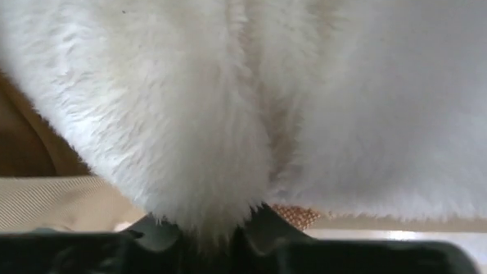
the fluffy white cushion @ (209,93) from gripper fingertips: 6 cm
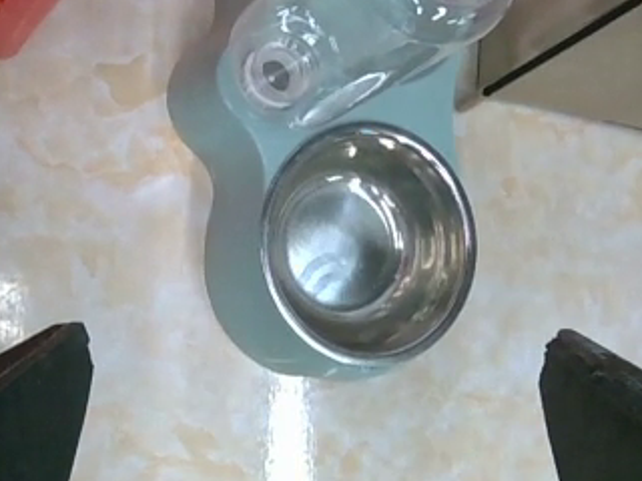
the feeder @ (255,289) from gripper fingertips: 26 cm
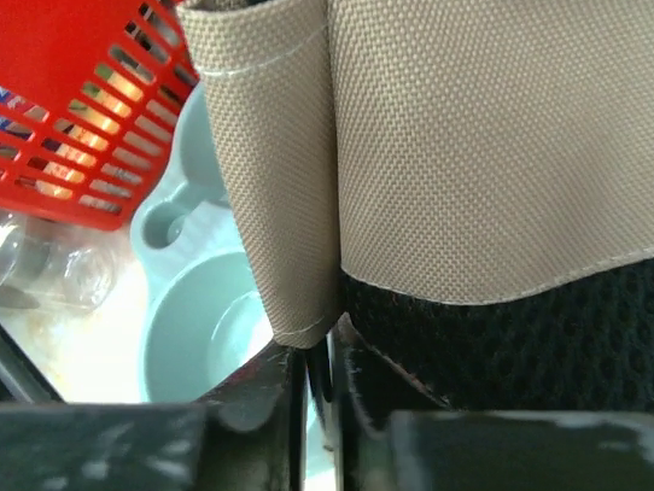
the tan sleeve from gripper fingertips: 8 cm
